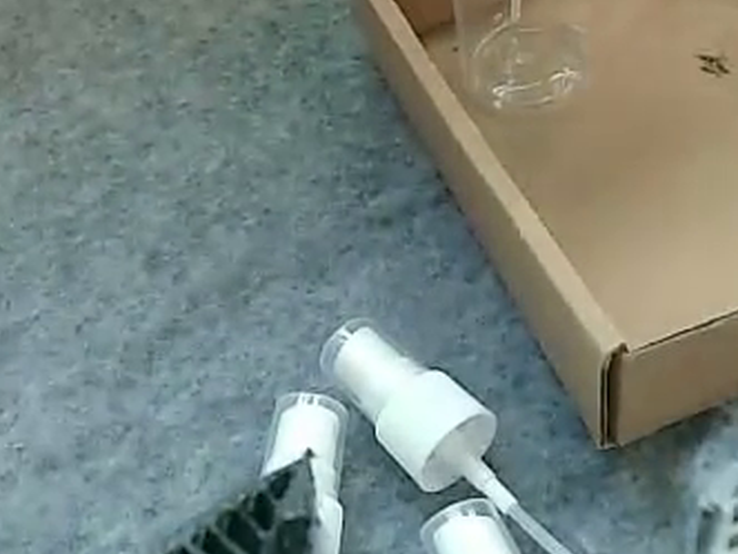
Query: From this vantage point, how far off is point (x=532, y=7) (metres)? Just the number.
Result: 0.285
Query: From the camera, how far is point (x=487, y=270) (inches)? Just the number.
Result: 10.7
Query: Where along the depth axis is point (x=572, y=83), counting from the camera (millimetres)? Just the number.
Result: 306
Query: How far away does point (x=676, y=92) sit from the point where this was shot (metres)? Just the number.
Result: 0.297
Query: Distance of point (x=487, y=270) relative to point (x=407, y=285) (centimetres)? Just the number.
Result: 2.2
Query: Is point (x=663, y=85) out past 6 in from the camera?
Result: Yes.
